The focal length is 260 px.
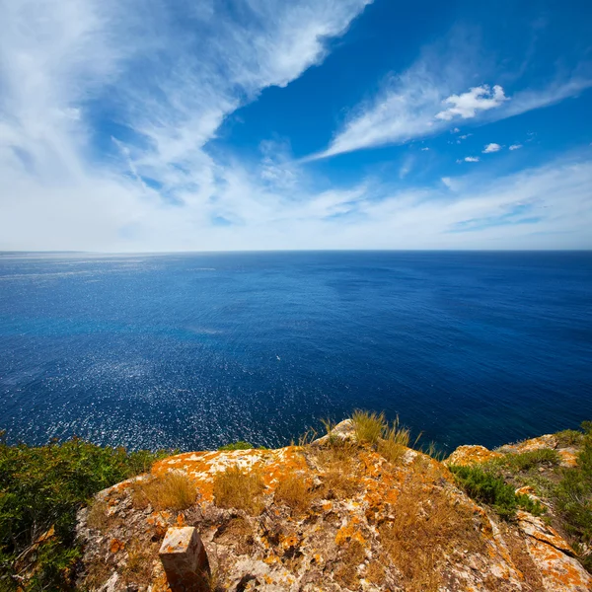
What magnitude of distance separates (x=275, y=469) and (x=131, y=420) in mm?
29860

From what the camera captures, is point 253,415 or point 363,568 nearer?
point 363,568

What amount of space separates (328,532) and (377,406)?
91.9ft

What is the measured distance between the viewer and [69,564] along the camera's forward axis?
4.84 metres

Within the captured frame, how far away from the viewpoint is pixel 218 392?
112ft

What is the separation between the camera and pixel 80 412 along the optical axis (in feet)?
98.6

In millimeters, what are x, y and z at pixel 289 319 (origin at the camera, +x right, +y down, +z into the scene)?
(-1476, 5335, 60188)

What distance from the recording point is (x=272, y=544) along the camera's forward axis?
17.5 feet

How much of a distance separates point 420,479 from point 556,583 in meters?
2.63

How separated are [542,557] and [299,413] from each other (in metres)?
26.2

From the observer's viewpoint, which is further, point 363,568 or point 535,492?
point 535,492

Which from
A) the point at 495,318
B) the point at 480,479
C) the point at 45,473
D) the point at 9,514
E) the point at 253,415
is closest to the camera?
the point at 9,514

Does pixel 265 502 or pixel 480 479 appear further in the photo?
pixel 480 479

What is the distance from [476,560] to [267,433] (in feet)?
81.3

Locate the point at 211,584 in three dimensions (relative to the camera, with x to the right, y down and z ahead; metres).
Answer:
(-1.47, 5.04, 4.57)

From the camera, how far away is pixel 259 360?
4166 centimetres

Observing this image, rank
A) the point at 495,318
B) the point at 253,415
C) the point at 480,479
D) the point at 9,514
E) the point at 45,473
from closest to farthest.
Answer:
the point at 9,514, the point at 45,473, the point at 480,479, the point at 253,415, the point at 495,318

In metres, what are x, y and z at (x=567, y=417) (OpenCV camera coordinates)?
(29.83, 13.37, 28.70)

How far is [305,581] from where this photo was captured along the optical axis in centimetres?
479

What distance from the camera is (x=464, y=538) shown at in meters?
5.52

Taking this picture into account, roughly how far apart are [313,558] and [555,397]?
1676 inches

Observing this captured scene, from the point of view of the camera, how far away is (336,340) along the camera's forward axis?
48469mm

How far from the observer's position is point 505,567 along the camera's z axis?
5.14 m
